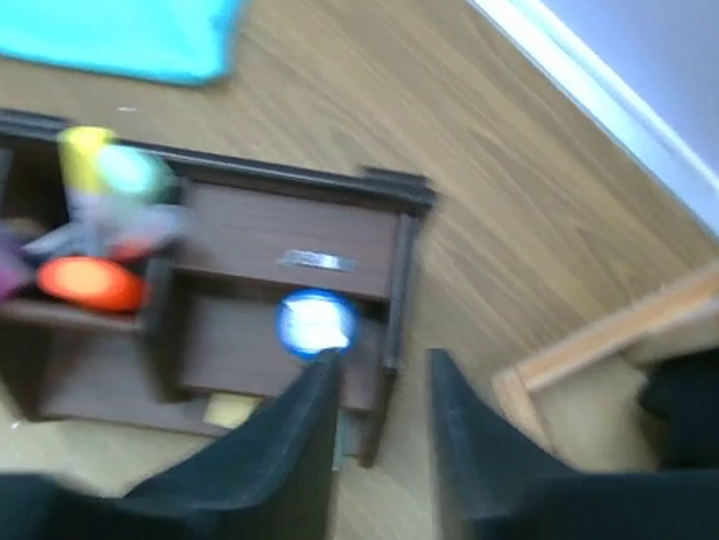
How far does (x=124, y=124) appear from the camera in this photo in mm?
433

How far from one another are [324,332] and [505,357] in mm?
189

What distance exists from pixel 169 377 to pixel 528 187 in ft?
0.859

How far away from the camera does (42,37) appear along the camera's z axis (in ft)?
1.427

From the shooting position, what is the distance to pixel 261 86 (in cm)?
44.3

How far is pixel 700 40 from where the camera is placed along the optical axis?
377 millimetres

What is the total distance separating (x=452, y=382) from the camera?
11.9 centimetres

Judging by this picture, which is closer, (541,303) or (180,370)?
(180,370)

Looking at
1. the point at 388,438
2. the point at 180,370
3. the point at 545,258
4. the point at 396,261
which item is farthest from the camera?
the point at 545,258

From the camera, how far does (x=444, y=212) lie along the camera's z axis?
42.6 centimetres

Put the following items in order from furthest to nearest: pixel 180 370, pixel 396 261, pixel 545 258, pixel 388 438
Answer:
pixel 545 258, pixel 388 438, pixel 180 370, pixel 396 261

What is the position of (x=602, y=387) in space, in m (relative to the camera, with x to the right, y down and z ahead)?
(0.154, 0.074, 0.397)

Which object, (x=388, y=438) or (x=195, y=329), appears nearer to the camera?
(x=195, y=329)

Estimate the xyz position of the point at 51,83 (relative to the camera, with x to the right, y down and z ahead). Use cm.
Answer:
(-20.0, -12.2, 43.8)

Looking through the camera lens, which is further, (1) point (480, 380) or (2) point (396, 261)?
(1) point (480, 380)

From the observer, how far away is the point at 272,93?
0.442m

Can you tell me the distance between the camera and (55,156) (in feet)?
0.948

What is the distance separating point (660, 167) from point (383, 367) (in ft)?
0.962

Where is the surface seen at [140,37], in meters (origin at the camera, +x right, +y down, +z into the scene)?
(-0.142, -0.152, 0.434)

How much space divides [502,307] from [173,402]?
208mm

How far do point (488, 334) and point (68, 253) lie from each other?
24.4 cm

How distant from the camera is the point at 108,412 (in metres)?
0.346

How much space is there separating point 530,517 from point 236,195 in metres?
0.258
